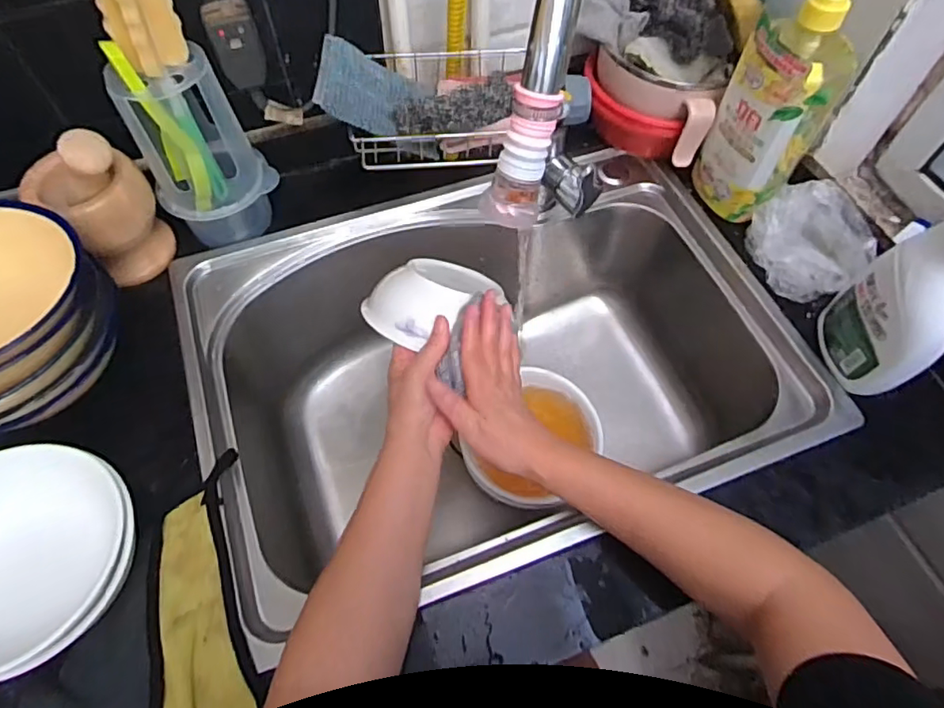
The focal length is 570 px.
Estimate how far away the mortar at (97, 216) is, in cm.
55.3
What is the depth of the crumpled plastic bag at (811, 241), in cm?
60.0
